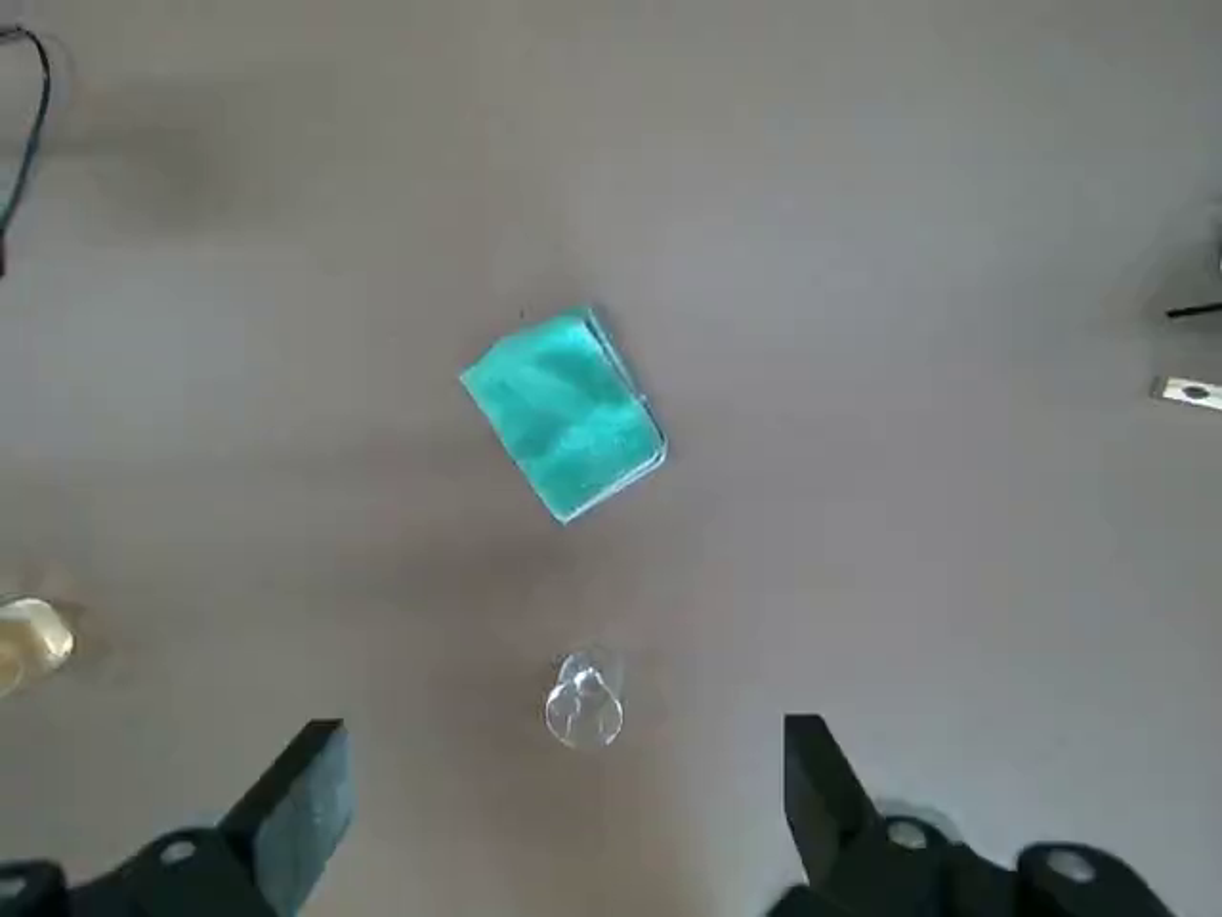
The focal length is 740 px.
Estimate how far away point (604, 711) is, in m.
0.641
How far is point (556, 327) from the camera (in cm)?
56.9
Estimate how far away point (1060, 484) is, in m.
0.589
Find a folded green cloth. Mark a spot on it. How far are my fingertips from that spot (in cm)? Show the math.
Where the fingertips would meet: at (573, 721), depth ~ 15.6 cm
Folded green cloth: at (568, 415), depth ~ 58.7 cm
Ahead = object depth - fingertip depth = 58.7 - 15.6 = 43.1 cm
Right of the fingertips ~ -2.7 cm
Down from the fingertips ~ -9.1 cm
Distance = sqrt(ahead**2 + right**2 + down**2) = sqrt(43.1**2 + (-2.7)**2 + (-9.1)**2) = 44.1 cm
